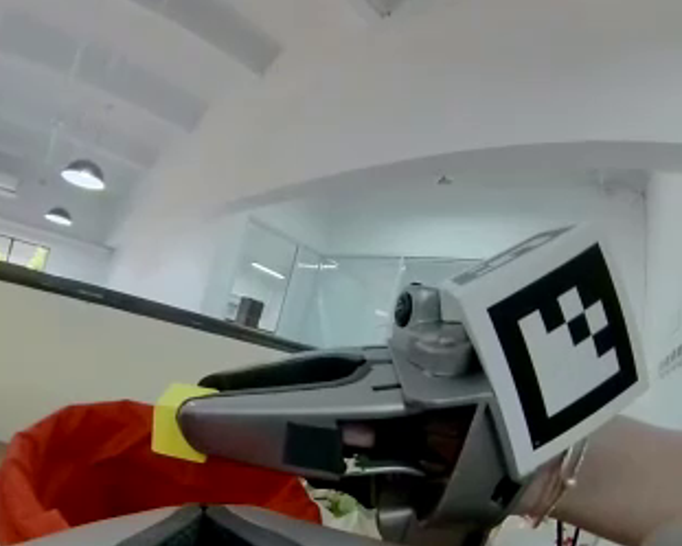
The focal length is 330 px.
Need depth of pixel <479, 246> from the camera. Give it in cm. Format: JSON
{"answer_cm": 370.7}
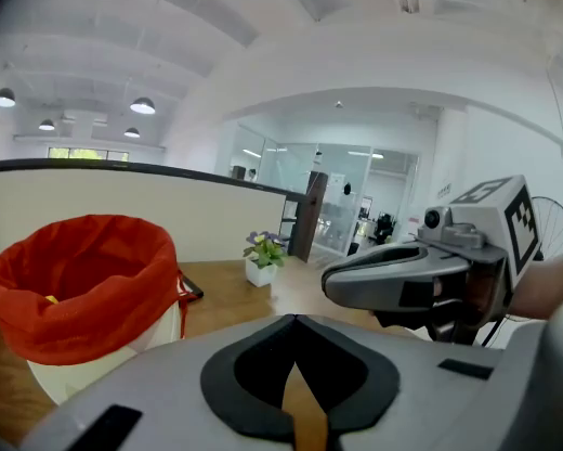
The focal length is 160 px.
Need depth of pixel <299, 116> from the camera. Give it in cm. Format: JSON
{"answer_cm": 360.4}
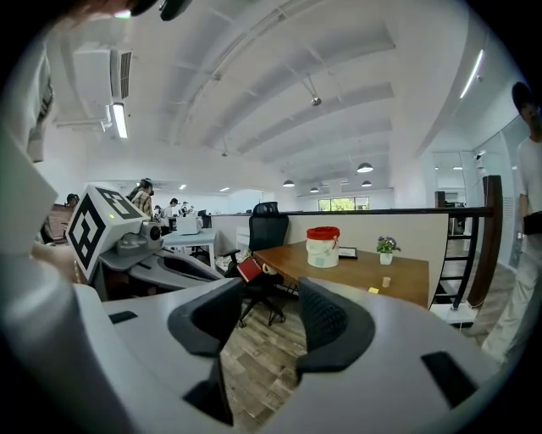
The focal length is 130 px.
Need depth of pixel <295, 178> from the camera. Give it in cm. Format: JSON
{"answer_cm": 681.2}
